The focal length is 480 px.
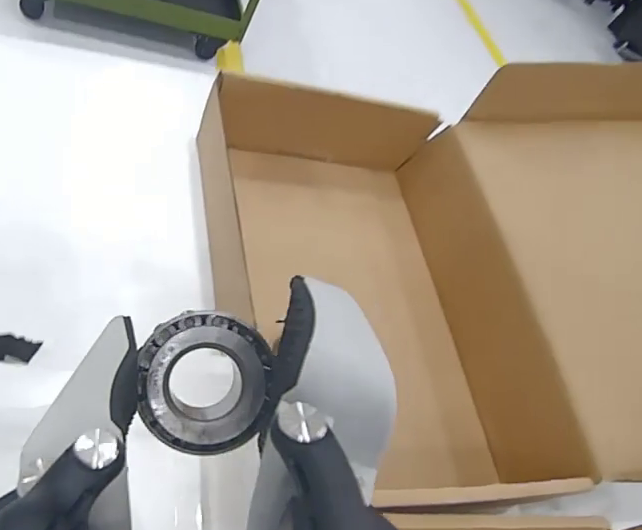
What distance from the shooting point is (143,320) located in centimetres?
30.3

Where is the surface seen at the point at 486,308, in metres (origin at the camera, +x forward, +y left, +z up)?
(0.406, -0.123, -0.035)

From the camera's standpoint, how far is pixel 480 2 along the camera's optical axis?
8.865ft

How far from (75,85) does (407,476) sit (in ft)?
1.341

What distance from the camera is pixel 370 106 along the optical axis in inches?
17.19

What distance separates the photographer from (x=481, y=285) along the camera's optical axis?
41.3cm

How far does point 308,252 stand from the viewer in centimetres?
40.0

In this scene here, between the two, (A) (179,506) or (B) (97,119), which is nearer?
(A) (179,506)

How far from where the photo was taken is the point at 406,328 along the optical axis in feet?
1.318

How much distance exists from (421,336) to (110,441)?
34.8 centimetres

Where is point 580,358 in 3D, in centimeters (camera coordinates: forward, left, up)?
(36.4, -17.2, -6.4)

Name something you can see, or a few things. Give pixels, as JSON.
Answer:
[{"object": "silver steel roller bearing ring", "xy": [206, 431]}]

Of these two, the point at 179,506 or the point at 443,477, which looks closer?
the point at 179,506

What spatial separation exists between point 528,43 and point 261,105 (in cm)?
265.0

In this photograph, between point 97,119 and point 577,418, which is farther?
point 97,119

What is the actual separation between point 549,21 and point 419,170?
3027mm

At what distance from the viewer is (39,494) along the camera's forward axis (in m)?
0.065

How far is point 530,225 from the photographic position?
42.4 centimetres
